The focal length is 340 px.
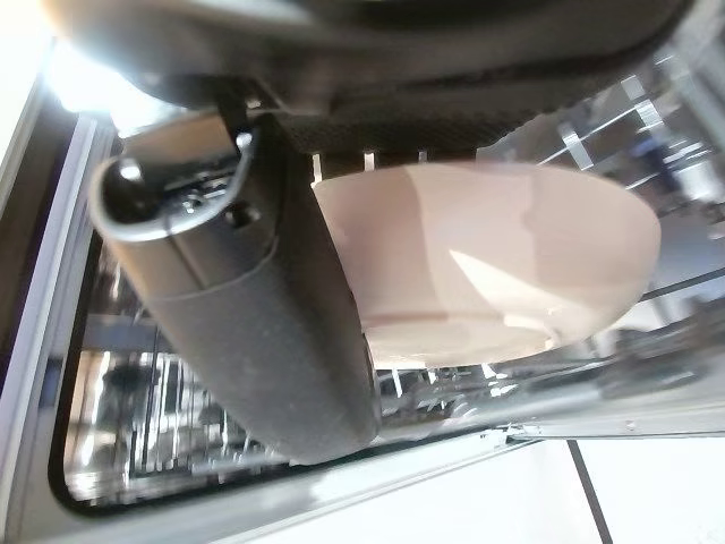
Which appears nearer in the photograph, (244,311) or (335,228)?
(244,311)

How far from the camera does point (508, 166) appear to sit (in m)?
0.089

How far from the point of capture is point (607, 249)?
0.102 m

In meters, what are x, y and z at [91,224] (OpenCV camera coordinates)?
(-0.196, -0.042, 0.248)

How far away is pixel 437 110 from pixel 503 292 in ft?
0.190

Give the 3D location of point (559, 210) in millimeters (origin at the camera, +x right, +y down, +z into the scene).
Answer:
(55, -20, 95)

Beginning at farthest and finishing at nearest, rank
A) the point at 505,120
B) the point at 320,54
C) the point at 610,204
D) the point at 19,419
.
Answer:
the point at 19,419 > the point at 610,204 > the point at 505,120 > the point at 320,54

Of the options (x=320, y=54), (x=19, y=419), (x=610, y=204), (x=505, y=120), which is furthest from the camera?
(x=19, y=419)

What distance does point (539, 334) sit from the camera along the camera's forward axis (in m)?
0.118

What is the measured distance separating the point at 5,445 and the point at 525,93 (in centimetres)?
25.6

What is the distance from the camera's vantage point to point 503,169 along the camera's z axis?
3.49 inches

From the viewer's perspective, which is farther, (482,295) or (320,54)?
(482,295)

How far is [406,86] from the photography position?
0.055 metres

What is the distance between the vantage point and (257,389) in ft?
0.247

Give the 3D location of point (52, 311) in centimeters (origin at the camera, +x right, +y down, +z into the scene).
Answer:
(-18.8, 1.7, 20.8)

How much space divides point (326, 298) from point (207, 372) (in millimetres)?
29

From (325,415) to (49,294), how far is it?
8.75 inches

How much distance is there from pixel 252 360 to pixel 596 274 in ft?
0.329

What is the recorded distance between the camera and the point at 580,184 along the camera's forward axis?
94 mm

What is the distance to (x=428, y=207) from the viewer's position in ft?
0.289

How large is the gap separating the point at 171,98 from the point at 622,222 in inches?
4.59

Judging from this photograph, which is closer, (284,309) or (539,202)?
(284,309)

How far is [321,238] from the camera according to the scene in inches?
2.62
